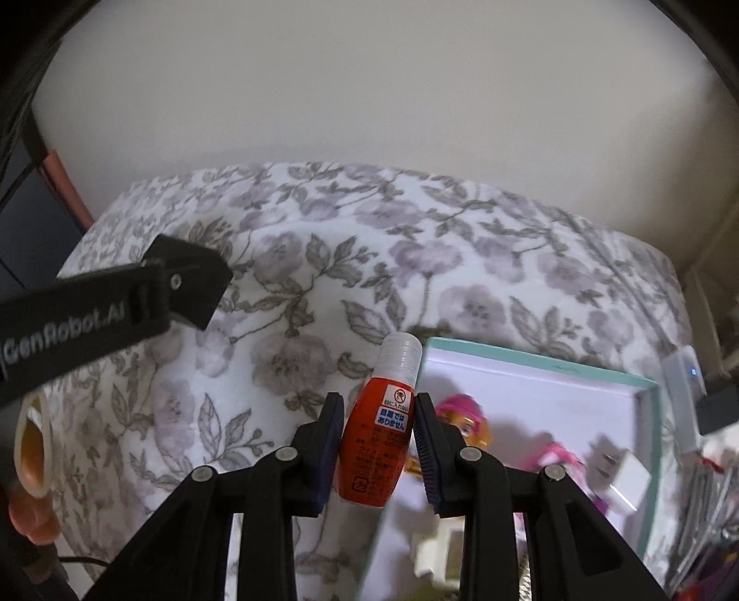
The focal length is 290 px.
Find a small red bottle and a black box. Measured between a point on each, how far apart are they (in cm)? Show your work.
Small red bottle: pixel (377, 443), depth ≈ 10.1 cm
Black box: pixel (184, 282), depth ≈ 9.5 cm
Difference in the image plane ≈ 9.9 cm
Depth difference = 10.1 - 9.5 = 0.6 cm
Distance = sqrt(difference in the image plane^2 + depth difference^2) = sqrt(9.9^2 + 0.6^2) = 9.9 cm
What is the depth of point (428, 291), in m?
0.252
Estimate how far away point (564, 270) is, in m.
0.255
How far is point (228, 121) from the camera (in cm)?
35.8
